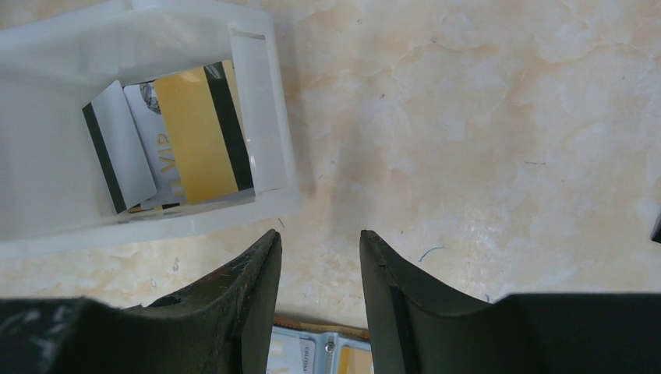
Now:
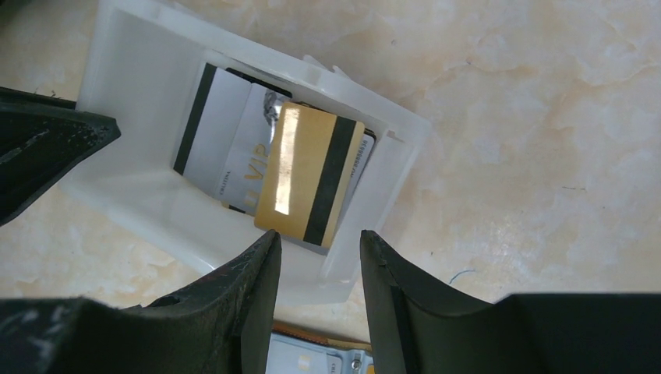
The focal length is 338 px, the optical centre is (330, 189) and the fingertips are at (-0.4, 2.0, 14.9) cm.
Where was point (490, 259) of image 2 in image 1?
[458, 235]
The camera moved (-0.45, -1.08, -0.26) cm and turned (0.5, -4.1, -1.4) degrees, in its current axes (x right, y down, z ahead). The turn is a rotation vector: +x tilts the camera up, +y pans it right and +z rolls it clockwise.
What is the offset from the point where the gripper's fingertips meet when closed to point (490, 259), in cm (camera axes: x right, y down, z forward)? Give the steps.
In image 1: (458, 235)
Lens distortion: small
Without the rotation = (458, 235) rotated by (-0.5, 4.1, 1.4) degrees = (485, 243)
Disparity in y = 243 - 259 = -16 px
Pixels from centre = 243 - 189 = 54 px
Depth = (focal length * move down - pixels from centre * move ahead) / disparity = (338 * (-1.08) - 54 * (-0.26)) / (-16) = (-365.04 - (-14.04)) / (-16) = -351 / (-16) = 21.9 cm
Right of the camera = (x - centre x) * depth / focal length = (490 - 330) * 21.9 / 338 = 10.4 cm
Down from the camera = (y - centre y) * depth / focal length = (259 - 189) * 21.9 / 338 = 4.5 cm
Offset = (right, down, depth) - fingertips = (10.4, 4.5, 21.9) - (-0.4, 2.0, 14.9) = (10.8, 2.5, 7.0) cm
Is that point where the fingertips would close? no
